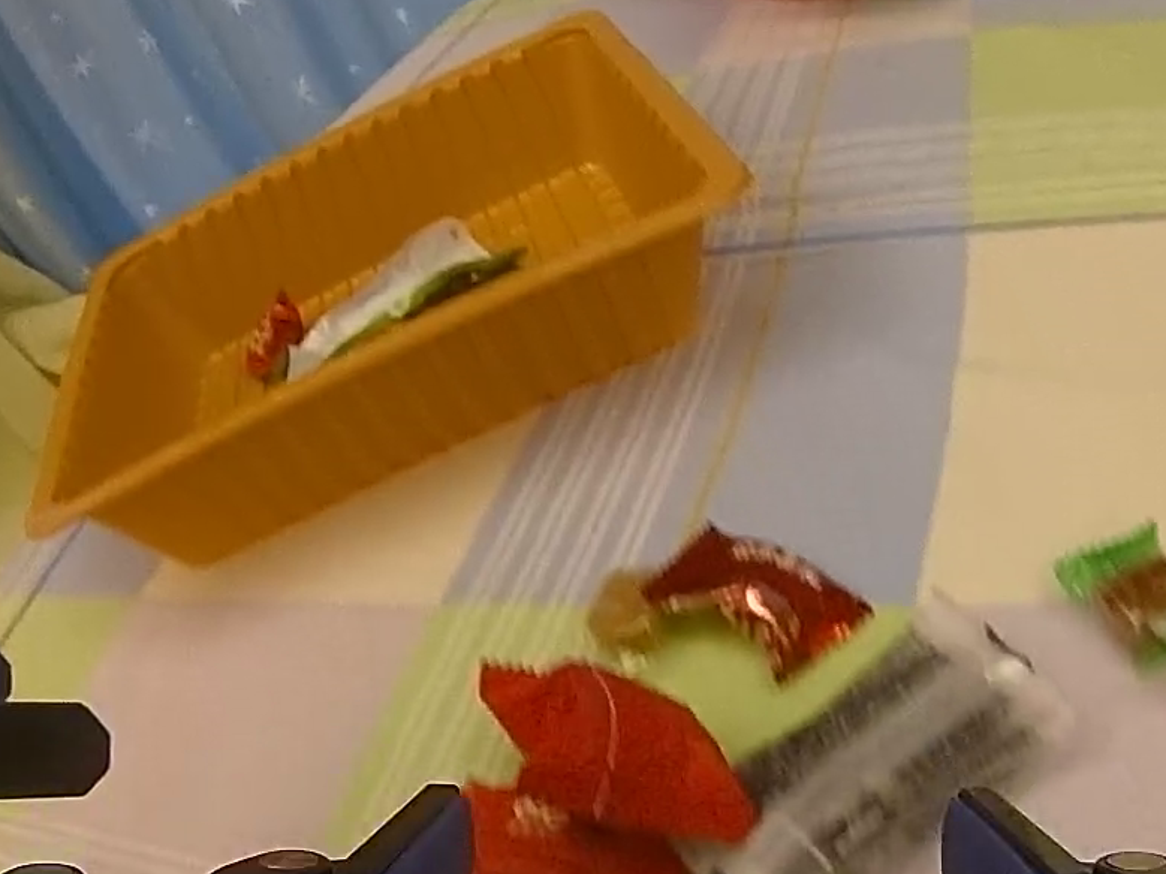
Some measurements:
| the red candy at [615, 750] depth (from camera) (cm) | 23.4 |
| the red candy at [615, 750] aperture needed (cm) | 3.2 |
